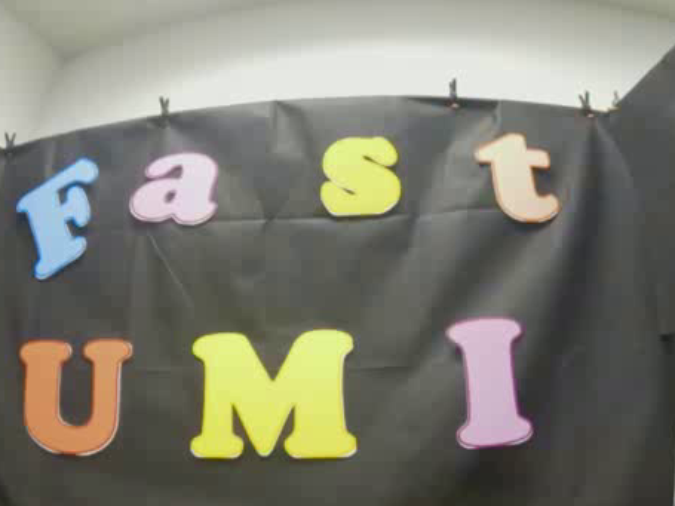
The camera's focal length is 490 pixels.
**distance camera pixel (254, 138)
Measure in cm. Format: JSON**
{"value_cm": 122.4}

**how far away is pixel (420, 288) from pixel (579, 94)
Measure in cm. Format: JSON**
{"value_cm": 97.2}

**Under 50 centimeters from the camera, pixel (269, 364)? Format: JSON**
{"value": false}

